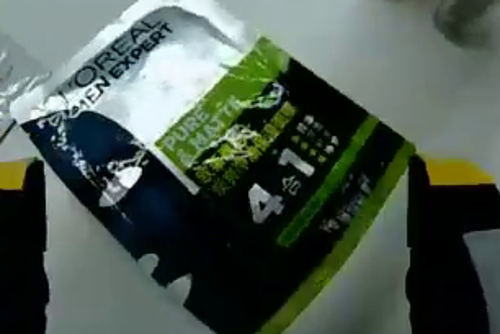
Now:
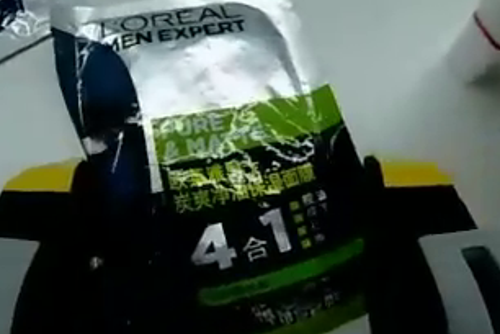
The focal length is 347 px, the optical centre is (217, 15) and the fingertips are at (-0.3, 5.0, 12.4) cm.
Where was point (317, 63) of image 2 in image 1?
[243, 20]
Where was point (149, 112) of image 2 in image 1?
[148, 138]
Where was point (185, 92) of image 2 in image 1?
[164, 106]
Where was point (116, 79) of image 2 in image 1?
[103, 130]
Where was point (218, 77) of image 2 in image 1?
[178, 80]
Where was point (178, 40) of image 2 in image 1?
[129, 69]
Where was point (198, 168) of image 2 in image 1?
[212, 155]
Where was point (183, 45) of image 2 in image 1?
[135, 70]
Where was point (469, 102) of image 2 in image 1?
[397, 11]
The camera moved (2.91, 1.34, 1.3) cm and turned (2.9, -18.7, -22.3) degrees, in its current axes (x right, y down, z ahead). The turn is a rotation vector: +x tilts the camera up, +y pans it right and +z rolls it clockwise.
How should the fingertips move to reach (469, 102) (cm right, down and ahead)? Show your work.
Same point in image 1: (397, 11)
Lens distortion: too large to triangulate
Estimated depth ≈ 13.1 cm
Right of the camera ≈ 12.2 cm
Down from the camera ≈ 4.2 cm
From the fingertips = (right, down, depth) - fingertips = (12.2, 4.2, 13.1) - (-0.3, 5.0, 12.4) = (12.5, -0.8, 0.7) cm
Between the fingers? no
